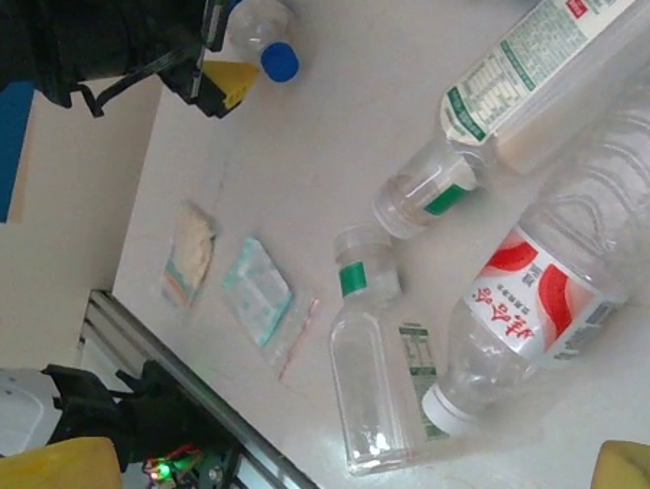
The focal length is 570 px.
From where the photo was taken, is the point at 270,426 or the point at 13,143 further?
the point at 13,143

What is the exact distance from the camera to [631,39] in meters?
0.258

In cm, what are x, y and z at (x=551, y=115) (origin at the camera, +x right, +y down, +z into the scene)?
(11.7, -6.7, 29.1)

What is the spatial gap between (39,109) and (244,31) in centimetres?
34.0

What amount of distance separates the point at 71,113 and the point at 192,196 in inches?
9.07

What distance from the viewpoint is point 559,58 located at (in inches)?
10.77

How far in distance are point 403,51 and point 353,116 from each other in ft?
0.215

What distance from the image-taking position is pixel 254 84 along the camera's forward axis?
583mm

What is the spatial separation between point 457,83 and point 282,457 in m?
0.336

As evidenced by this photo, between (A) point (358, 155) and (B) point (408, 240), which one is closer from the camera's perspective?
(B) point (408, 240)

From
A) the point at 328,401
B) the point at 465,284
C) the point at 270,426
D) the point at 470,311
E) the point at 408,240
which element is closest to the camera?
the point at 470,311

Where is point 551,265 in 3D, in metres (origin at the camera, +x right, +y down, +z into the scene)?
(0.107, 0.010, 0.263)

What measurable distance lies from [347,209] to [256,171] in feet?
0.453

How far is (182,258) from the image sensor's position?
637 millimetres

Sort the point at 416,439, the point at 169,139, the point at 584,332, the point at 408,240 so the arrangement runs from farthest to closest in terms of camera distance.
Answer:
the point at 169,139 > the point at 408,240 > the point at 416,439 > the point at 584,332

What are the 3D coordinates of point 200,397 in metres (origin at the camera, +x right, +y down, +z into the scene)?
(-0.125, 0.153, 0.570)

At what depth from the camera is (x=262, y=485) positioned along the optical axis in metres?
0.491

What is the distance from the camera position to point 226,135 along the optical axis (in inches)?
24.01

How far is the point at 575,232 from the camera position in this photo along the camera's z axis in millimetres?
258

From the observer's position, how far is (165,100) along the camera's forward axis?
28.70 inches

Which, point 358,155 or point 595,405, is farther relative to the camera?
point 358,155

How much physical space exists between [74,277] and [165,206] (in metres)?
0.209

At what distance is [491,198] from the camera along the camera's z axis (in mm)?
362
